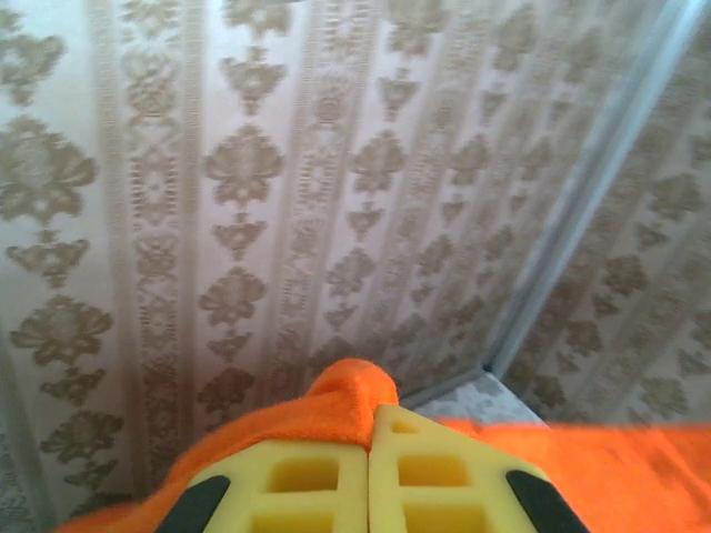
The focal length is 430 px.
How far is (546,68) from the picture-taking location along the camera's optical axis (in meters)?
0.50

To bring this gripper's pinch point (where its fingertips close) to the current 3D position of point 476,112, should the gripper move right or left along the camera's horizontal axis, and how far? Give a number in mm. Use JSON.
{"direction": "right", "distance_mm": 127}

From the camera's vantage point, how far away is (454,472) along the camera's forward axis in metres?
0.07

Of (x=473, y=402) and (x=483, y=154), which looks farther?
(x=473, y=402)

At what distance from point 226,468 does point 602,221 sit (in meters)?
0.75

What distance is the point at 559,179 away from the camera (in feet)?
2.18

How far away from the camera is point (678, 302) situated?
619mm

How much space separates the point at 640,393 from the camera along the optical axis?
0.68 metres

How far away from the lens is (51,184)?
28.1 cm

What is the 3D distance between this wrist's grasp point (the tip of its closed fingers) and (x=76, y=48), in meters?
0.28

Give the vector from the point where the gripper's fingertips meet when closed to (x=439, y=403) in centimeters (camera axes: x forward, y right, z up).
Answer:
(66.7, 13.9, -20.6)

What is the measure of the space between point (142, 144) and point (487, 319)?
2.162 ft

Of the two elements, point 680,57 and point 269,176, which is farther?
point 680,57

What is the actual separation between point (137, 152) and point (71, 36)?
0.251 ft

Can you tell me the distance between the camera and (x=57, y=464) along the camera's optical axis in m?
0.41

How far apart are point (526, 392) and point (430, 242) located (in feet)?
1.57

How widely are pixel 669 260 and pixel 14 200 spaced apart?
0.75 m

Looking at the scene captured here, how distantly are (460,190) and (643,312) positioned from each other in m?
0.37

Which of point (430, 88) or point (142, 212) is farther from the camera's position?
point (430, 88)

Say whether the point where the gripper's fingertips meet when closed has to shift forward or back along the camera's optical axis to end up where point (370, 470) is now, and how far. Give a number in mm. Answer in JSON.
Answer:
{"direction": "back", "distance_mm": 29}

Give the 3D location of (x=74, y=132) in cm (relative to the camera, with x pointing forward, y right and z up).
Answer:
(27.2, -18.1, 8.6)

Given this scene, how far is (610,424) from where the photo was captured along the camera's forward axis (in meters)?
0.73

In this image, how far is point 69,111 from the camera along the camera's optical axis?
26.4 centimetres

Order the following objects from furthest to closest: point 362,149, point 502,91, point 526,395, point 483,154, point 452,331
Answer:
point 526,395, point 452,331, point 483,154, point 502,91, point 362,149

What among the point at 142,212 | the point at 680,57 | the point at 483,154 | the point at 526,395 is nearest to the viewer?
the point at 142,212

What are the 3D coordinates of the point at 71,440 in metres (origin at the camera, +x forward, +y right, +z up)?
(0.406, -0.273, -0.164)

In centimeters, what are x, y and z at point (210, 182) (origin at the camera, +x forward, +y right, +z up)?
(34.4, -11.8, 6.7)
